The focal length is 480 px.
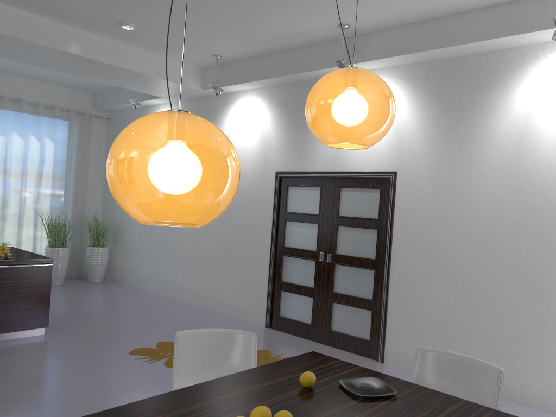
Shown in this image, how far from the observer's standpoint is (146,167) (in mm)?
1148

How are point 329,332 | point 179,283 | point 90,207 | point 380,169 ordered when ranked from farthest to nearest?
point 90,207, point 179,283, point 329,332, point 380,169

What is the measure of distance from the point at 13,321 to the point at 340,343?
140 inches

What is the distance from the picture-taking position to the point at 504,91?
4446 millimetres

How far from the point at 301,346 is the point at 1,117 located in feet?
20.4

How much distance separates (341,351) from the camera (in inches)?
216

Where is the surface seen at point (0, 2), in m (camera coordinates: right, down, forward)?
(-2.87, -2.12, 4.97)

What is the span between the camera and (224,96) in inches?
279

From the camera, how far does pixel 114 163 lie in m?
1.20

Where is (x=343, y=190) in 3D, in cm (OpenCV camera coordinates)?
(77, -21, 565)

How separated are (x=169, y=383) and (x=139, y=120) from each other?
3.48m

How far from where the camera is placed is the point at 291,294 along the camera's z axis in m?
6.11

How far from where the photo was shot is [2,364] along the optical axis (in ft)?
14.3

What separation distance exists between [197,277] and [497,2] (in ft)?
17.3

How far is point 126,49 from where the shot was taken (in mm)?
6056

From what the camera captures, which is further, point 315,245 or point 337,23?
point 315,245

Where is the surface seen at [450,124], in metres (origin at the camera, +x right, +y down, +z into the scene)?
(1.71, -0.84, 4.78)

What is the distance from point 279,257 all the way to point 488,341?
2.70m

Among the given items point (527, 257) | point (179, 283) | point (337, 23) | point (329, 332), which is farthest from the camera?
point (179, 283)

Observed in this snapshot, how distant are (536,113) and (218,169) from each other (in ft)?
13.0

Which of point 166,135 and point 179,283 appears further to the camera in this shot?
point 179,283

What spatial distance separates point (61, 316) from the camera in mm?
6201

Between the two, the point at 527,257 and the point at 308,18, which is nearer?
the point at 527,257
